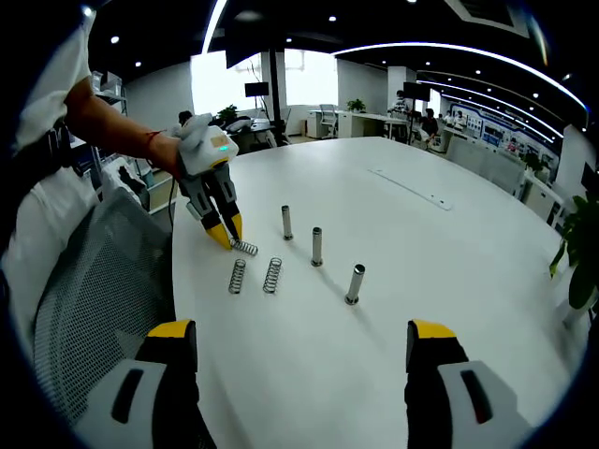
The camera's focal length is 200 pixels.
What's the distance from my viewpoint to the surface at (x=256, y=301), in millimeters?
229 mm.
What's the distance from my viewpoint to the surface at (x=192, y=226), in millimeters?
365 mm.
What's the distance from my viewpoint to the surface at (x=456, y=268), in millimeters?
247 mm.
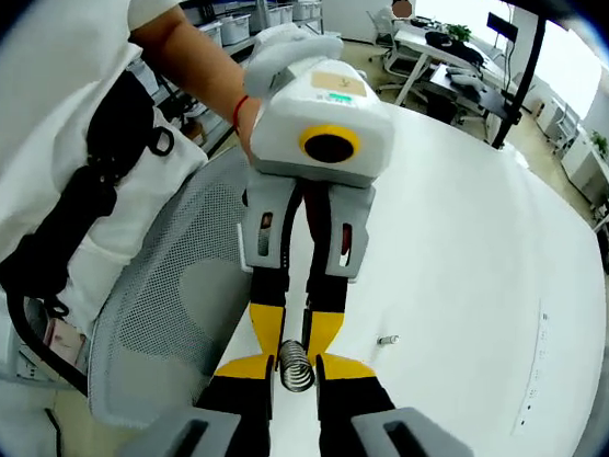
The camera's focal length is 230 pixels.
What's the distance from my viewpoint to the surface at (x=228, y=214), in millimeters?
325 mm.
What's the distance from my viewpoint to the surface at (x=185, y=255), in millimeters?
287 mm.
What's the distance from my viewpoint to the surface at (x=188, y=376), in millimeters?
263 mm.
